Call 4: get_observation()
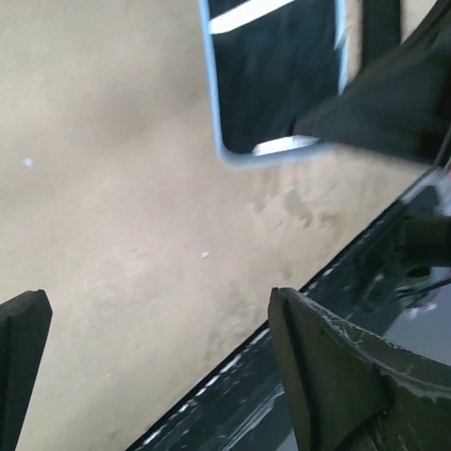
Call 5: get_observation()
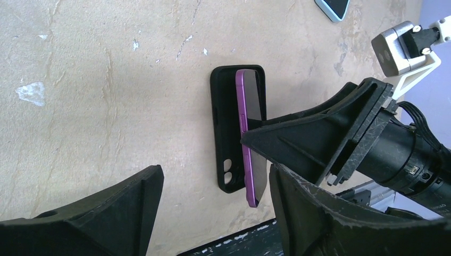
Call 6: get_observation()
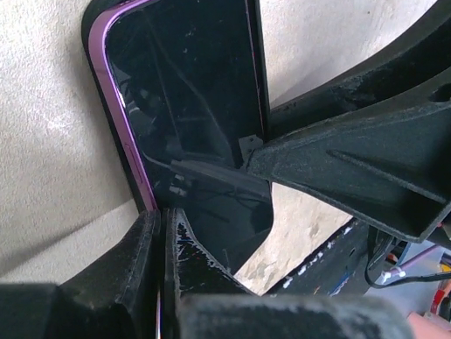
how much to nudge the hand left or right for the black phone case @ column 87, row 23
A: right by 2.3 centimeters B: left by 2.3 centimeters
B
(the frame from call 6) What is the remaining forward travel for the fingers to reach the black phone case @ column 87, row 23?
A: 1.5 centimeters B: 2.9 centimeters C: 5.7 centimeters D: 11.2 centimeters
B
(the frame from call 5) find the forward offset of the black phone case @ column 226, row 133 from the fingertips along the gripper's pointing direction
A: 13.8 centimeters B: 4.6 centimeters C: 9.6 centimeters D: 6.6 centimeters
C
